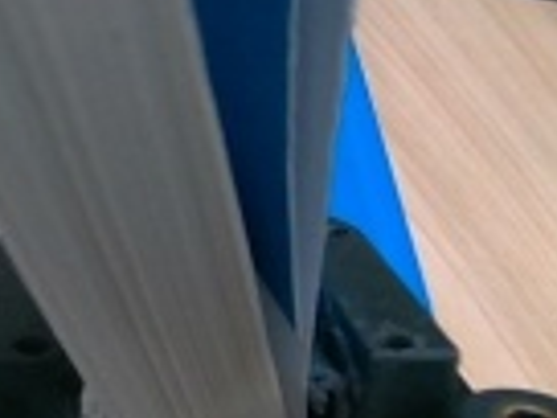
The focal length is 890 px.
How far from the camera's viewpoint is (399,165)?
0.731 feet

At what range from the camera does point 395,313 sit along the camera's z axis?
0.284ft

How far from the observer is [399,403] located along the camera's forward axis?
80mm

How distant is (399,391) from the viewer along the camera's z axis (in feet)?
0.260

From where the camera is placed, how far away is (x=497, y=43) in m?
0.275

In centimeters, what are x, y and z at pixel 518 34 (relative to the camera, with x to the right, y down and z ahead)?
(6.9, -5.2, 28.3)

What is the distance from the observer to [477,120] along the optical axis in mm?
248

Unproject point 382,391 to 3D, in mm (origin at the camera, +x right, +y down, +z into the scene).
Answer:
(8, 16, 79)

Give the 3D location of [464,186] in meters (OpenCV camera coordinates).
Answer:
(0.044, -0.005, 0.230)

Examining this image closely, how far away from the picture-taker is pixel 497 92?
261 mm

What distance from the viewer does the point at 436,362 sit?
0.260 ft

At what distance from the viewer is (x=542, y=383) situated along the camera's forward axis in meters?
0.205
